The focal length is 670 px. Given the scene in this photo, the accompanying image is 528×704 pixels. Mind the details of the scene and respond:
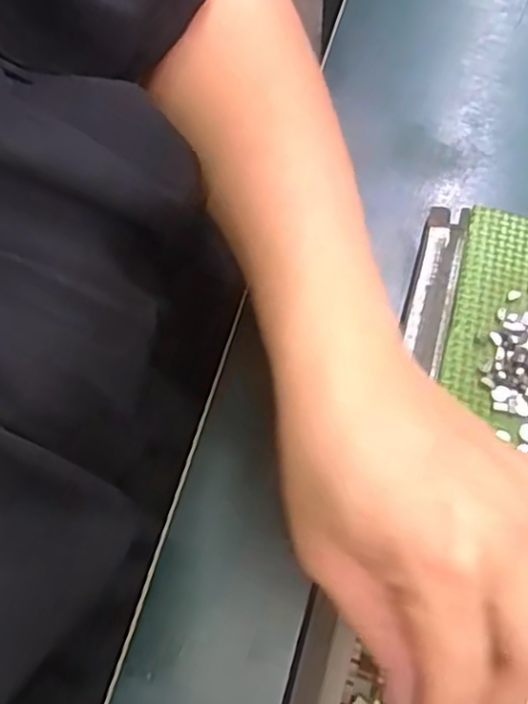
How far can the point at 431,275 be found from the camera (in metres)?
0.308

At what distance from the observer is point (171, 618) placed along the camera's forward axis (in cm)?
27.4

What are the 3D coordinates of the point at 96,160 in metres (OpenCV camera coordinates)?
(-0.054, -0.065, 0.217)

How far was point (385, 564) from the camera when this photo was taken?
0.635 ft

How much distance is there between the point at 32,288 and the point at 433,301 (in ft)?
0.581

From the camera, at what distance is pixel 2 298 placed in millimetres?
200

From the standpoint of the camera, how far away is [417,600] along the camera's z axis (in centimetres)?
18.7

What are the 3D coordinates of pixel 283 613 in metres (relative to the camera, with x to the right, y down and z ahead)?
(0.009, 0.101, 0.278)

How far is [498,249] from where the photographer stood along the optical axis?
0.316 meters

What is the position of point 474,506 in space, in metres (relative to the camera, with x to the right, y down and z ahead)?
(0.061, 0.042, 0.192)

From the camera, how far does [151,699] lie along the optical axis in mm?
264

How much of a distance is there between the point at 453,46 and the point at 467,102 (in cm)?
5.1

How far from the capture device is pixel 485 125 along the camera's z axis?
35.8cm

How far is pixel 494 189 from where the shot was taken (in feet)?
1.124
